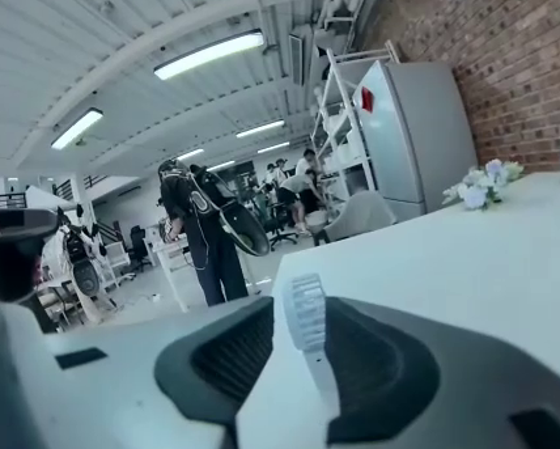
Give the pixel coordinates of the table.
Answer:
[509,240]

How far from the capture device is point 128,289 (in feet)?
10.74

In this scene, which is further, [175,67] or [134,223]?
[134,223]

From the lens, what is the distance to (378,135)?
112.1 cm

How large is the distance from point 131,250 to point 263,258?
3765mm

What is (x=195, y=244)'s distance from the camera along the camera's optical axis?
58.54 inches

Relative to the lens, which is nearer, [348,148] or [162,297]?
[348,148]

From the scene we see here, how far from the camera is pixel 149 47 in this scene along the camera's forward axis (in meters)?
1.37

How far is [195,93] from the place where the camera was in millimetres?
2829

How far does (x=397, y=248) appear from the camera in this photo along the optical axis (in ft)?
1.55

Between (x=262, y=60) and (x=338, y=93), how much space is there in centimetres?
149.3

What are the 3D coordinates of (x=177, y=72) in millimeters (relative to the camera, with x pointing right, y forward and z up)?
(-1176, 1689, 1608)

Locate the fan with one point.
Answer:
[302,304]

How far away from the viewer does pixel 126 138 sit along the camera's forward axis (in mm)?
3420

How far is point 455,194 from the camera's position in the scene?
1.614 ft

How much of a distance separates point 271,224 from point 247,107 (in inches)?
95.88

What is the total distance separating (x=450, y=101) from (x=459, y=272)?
1203 millimetres

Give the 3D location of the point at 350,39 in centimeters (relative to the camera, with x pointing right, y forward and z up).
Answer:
(80.2, 168.0, 220.8)

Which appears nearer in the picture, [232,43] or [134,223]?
[232,43]
